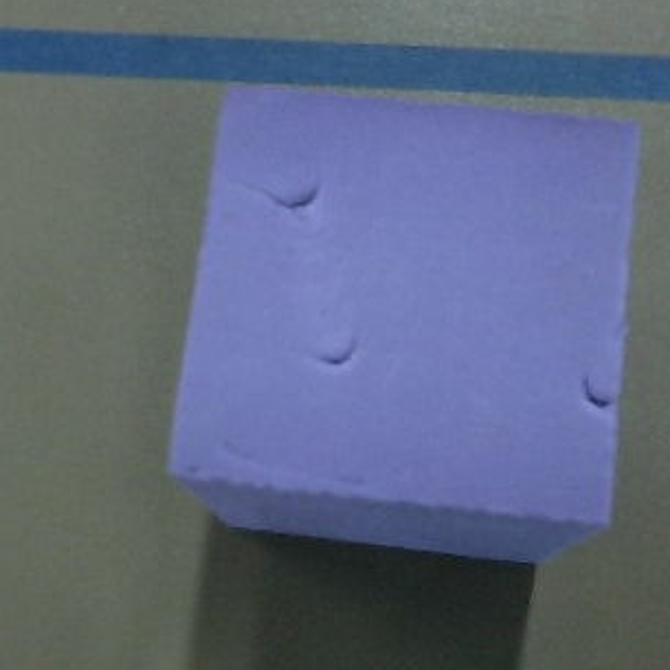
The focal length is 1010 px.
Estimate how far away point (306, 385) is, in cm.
14.2
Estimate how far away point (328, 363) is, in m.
0.143
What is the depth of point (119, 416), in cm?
20.6
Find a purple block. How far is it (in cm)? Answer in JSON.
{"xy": [405, 317], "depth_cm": 14.3}
